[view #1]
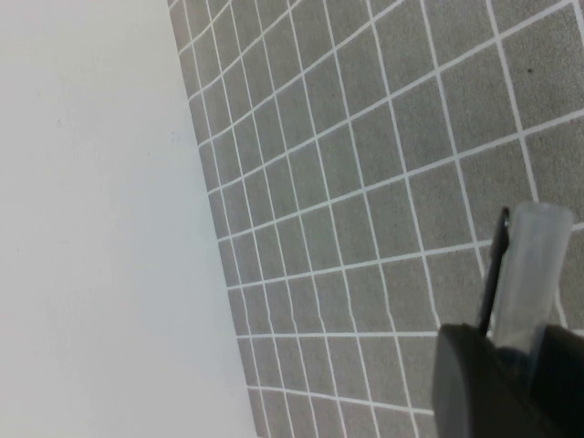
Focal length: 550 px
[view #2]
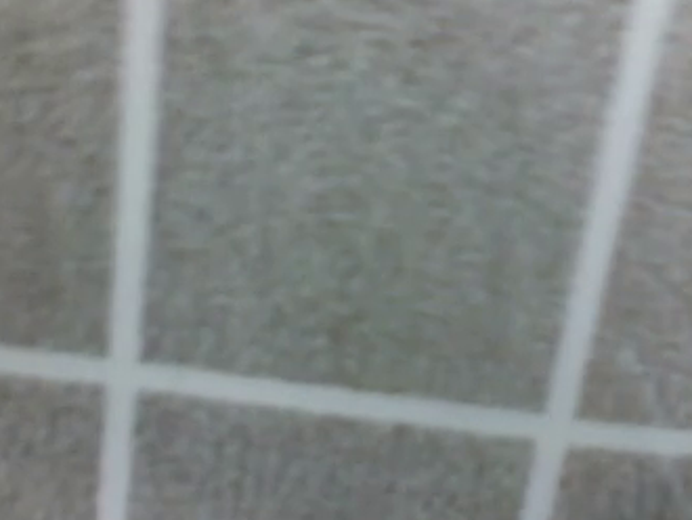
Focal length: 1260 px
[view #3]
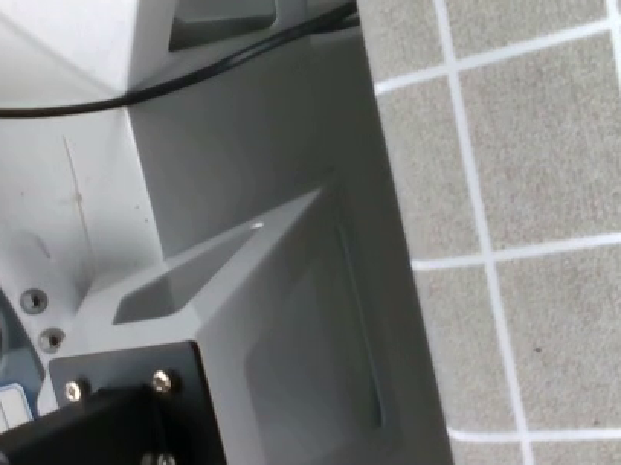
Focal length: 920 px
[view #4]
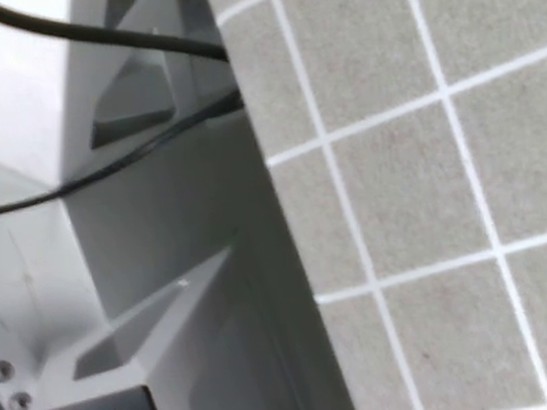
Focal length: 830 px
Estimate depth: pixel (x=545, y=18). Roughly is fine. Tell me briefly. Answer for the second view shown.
The range from the camera to pixel (x=545, y=18) is 108 millimeters.
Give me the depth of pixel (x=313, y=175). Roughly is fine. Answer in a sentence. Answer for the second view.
Relative to the camera, pixel (x=313, y=175) sits at a depth of 113 millimeters.
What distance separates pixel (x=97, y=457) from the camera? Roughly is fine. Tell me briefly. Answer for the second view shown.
Measured from the camera, pixel (x=97, y=457) is 124 millimeters away.
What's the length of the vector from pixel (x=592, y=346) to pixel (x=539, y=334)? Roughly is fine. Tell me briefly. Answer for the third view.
Pixel (x=592, y=346) and pixel (x=539, y=334) sit about 10 millimeters from each other.
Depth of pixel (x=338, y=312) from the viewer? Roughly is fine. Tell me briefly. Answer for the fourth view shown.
In camera coordinates, pixel (x=338, y=312) has a depth of 197 millimeters.
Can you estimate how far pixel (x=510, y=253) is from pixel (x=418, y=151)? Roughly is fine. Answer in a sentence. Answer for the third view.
Taking depth into account, pixel (x=418, y=151) and pixel (x=510, y=253) are 26 millimeters apart.
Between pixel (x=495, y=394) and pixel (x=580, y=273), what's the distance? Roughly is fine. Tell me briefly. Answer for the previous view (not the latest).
The distance from pixel (x=495, y=394) to pixel (x=580, y=273) is 28 millimeters.
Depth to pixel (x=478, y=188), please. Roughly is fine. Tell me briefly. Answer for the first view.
Pixel (x=478, y=188) is at a depth of 303 millimeters.
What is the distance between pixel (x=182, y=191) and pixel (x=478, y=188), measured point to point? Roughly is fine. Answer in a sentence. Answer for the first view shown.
Taking depth into account, pixel (x=182, y=191) and pixel (x=478, y=188) are 342 millimeters apart.
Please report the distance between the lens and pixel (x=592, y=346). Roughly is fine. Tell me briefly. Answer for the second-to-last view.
Pixel (x=592, y=346) appears at a camera distance of 166 millimeters.
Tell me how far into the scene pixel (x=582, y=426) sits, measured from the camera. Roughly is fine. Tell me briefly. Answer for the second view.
The range from the camera to pixel (x=582, y=426) is 122 millimeters.
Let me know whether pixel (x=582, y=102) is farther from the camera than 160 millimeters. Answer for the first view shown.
Yes.
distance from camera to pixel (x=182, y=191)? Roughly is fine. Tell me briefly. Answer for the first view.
Pixel (x=182, y=191) sits 570 millimeters from the camera.
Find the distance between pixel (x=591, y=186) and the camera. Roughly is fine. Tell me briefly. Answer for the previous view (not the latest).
The photo places pixel (x=591, y=186) at a depth of 165 millimeters.
